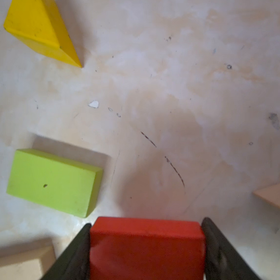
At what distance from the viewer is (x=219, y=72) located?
11.9 cm

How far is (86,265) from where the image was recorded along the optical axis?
86 mm

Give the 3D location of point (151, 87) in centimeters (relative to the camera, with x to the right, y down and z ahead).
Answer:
(0.9, -3.7, 12.4)

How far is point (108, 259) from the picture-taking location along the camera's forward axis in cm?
8.1

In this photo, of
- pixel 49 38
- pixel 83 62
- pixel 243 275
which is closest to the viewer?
pixel 243 275

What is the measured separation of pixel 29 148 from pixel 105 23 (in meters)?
0.11

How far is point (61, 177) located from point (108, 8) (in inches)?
4.91

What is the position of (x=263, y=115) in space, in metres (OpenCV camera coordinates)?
(0.086, -0.016, 0.115)

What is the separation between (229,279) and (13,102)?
17.6cm

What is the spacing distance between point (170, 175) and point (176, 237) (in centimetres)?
4.5

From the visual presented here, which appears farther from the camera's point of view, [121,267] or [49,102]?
[49,102]

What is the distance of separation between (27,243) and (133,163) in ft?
0.34

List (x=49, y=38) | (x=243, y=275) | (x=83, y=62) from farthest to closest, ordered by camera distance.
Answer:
(x=83, y=62) > (x=49, y=38) > (x=243, y=275)

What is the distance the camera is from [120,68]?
0.13 metres

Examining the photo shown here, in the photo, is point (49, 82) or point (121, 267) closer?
point (121, 267)

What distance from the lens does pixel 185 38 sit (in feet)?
0.40

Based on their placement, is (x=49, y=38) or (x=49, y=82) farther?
(x=49, y=82)

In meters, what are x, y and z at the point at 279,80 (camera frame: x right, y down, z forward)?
(0.098, -0.039, 0.115)

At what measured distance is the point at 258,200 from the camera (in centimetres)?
11.3

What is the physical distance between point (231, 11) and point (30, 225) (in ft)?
0.70

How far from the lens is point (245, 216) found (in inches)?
4.48

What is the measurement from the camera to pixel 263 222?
0.11 metres

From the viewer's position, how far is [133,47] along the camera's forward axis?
0.415 ft
